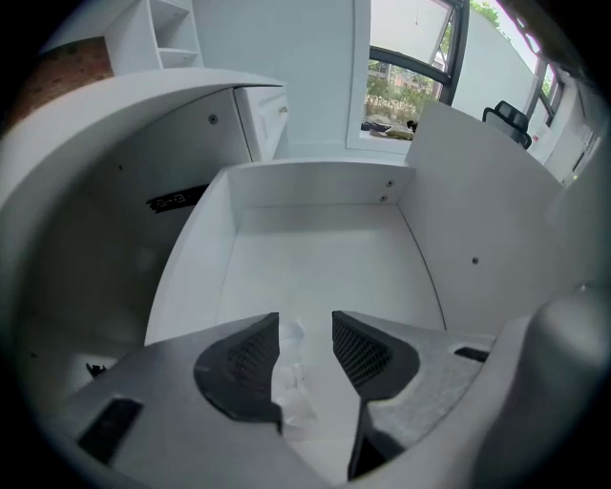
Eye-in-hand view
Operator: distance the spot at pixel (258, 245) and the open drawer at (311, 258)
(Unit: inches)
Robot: Approx. 3.2 in
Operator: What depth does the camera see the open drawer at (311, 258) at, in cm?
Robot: Approx. 19.8 cm
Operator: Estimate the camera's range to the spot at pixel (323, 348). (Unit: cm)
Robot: Approx. 14.0 cm
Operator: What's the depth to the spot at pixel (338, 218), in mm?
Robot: Approx. 232 mm
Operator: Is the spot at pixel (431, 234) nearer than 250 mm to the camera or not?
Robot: Yes
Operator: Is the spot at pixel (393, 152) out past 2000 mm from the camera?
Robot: No
